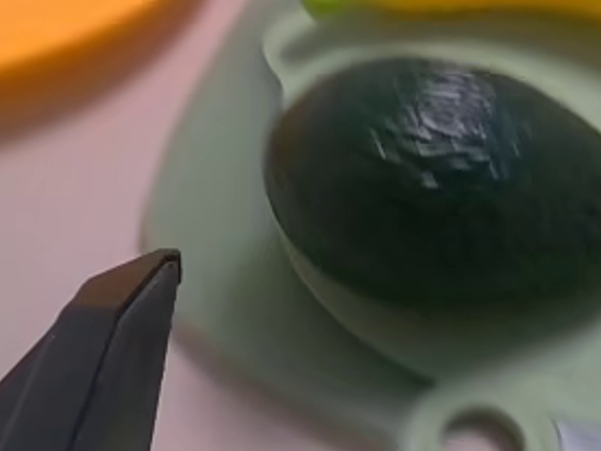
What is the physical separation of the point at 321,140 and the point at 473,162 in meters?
0.03

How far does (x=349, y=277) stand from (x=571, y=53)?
12.7cm

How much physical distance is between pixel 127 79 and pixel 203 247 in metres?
0.07

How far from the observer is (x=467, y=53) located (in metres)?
0.27

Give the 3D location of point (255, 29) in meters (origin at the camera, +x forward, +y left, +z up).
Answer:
(0.285, 0.014, 0.064)

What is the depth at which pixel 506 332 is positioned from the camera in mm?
202

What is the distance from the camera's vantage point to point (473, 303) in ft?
0.61

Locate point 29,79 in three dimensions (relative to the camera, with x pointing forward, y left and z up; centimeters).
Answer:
(27.8, 8.5, 4.6)

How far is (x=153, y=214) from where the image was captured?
24.3 cm

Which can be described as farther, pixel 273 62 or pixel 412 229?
pixel 273 62

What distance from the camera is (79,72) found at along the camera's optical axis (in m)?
0.28

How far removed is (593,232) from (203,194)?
11.1 cm

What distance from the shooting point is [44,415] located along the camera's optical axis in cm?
8.7

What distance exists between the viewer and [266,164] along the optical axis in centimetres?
19.3

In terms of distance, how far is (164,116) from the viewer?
0.871 ft

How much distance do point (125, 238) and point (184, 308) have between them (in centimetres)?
2.9

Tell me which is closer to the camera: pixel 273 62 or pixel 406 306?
pixel 406 306

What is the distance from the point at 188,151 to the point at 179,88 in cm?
2.7

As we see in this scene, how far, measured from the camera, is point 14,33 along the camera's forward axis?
0.29 meters

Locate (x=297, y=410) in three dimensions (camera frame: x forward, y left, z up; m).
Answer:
(0.202, 0.001, -0.044)
